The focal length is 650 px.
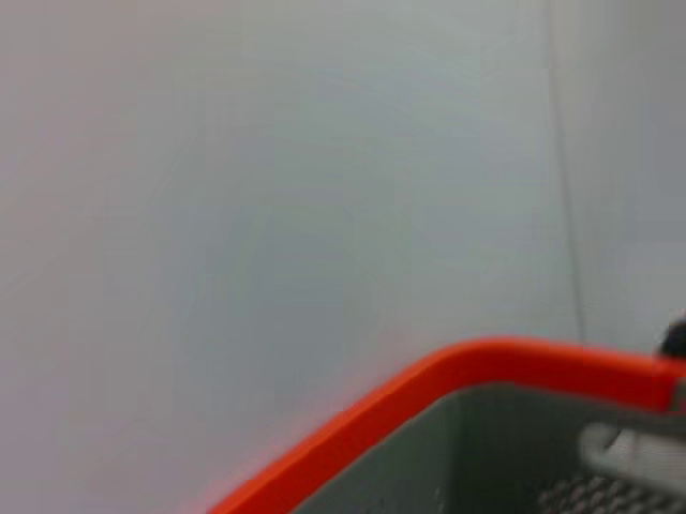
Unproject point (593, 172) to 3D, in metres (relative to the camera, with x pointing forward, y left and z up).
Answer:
(0.482, -0.188, 0.065)

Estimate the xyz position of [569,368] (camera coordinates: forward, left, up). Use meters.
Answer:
(0.334, -0.119, -0.055)

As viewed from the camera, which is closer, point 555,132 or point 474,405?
point 474,405

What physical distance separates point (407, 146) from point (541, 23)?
0.144 m

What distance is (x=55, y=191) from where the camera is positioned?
0.232 m

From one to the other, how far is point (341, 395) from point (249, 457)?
0.059 meters

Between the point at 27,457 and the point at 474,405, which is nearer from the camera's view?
the point at 27,457

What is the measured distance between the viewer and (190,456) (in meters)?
0.282

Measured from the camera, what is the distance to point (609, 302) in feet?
1.704

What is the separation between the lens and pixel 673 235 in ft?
1.899

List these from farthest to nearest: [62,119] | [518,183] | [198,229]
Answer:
[518,183] → [198,229] → [62,119]

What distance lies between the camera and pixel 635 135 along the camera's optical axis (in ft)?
1.694

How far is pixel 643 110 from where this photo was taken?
52.1 cm

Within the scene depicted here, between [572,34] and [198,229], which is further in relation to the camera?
[572,34]

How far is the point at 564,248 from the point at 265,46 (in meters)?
0.281

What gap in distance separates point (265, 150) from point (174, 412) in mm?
119

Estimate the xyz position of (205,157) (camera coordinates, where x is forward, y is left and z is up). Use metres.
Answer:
(0.268, 0.054, 0.043)

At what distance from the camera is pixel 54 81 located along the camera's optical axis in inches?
8.90

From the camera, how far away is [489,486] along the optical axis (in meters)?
0.384

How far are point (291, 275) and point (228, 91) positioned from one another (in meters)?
0.088

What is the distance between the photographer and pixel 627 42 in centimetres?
49.0

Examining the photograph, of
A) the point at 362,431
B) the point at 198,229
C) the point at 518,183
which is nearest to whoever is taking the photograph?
the point at 198,229

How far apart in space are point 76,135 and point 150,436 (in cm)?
12.3
